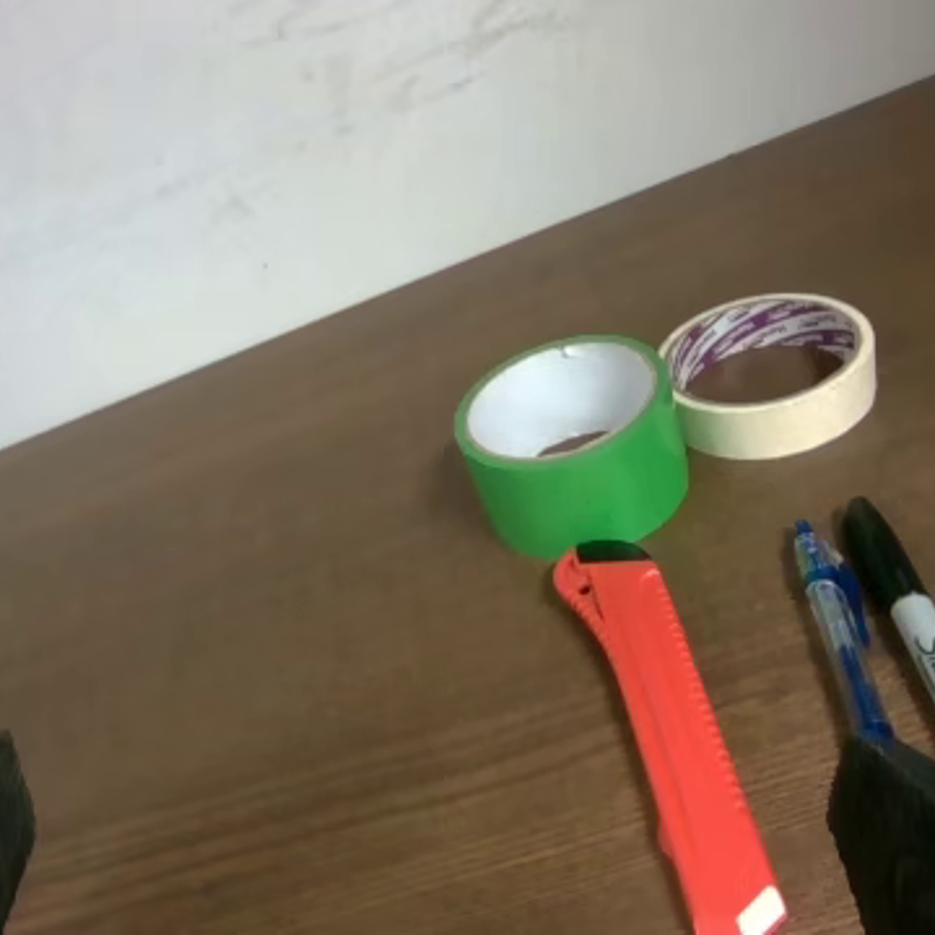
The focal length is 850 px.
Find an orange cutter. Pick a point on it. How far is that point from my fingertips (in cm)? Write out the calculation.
Where the fingertips would meet: at (434, 774), depth ≈ 9.5 cm
Orange cutter: at (676, 728), depth ≈ 25.9 cm
Forward = object depth − fingertip depth = 25.9 − 9.5 = 16.4 cm
Right of the fingertips ≈ 7.4 cm
Down from the fingertips ≈ 4.7 cm
Total distance = √(forward² + right² + down²) = √(16.4² + 7.4² + 4.7²) = 18.6 cm
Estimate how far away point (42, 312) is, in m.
0.60
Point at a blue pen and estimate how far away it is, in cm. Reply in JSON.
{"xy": [835, 624], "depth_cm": 26.9}
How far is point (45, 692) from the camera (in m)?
0.40
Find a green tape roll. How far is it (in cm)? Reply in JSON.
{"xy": [588, 489], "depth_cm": 31.9}
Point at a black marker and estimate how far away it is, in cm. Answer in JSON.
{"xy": [925, 653], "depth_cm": 24.6}
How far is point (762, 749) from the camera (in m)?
0.25
